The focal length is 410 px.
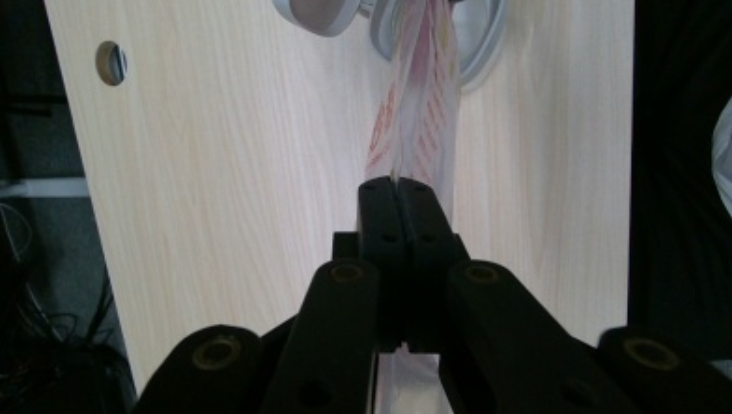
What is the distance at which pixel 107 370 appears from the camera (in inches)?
56.74

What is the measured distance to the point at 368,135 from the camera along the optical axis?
1.238 ft

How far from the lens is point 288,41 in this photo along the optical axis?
1.262 feet

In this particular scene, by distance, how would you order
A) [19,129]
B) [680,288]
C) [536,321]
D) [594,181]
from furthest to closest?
[19,129], [680,288], [594,181], [536,321]

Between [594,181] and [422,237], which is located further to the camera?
[594,181]

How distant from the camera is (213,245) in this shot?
18.35 inches

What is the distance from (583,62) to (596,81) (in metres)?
0.017

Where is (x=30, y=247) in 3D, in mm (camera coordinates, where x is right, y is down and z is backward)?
(-1292, 155, -1547)

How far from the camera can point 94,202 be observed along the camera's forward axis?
20.40 inches

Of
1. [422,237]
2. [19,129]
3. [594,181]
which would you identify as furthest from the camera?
[19,129]

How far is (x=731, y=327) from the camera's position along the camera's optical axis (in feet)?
1.198

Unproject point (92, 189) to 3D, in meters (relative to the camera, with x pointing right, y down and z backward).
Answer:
(-0.349, -0.023, -0.514)

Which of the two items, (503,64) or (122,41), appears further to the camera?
(122,41)

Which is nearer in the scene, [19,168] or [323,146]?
[323,146]

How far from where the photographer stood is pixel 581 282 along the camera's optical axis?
1.119 feet

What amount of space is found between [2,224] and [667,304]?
2078 millimetres

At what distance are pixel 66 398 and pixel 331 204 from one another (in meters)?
1.425

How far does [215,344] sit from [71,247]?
177.0cm

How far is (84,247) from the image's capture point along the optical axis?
1452 mm

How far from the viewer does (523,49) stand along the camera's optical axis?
0.320 m

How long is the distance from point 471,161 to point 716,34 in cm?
23.0

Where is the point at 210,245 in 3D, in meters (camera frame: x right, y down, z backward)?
(-0.180, 0.044, -0.468)

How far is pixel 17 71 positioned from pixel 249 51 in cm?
147.3
